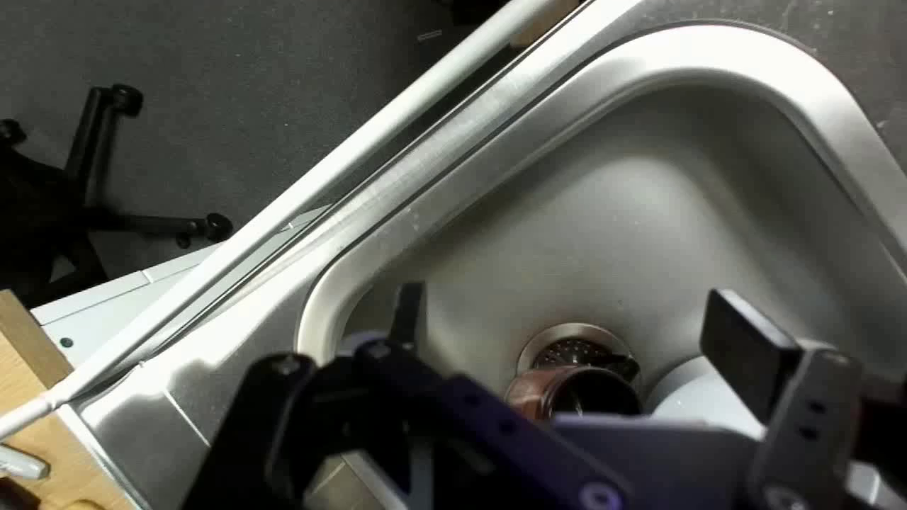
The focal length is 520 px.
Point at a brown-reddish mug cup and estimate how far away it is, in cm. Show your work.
Position in the image: (568, 388)
Opposite edges: (506, 395), (632, 388)
Apparent size = √((632 − 506)² + (395 − 388)²) = 126 px
Real size ≈ 11.9 cm
Depth = focal length × real size ÷ apparent size = 520 × 11.9 ÷ 126 = 49.1 cm
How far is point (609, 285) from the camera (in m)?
0.478
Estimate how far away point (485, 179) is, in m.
0.324
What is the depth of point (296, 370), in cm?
11.0
